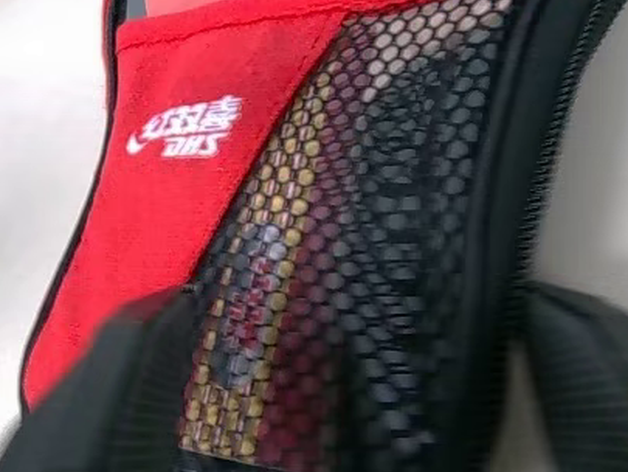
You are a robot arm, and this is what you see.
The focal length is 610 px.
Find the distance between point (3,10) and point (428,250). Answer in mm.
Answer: 237 mm.
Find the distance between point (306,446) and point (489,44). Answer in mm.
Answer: 77 mm.
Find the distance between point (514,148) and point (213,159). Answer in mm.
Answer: 64 mm.
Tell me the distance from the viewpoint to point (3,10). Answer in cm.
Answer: 25.5 cm.
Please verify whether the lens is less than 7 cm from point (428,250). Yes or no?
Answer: No.
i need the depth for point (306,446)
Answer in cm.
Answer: 10.3 cm.
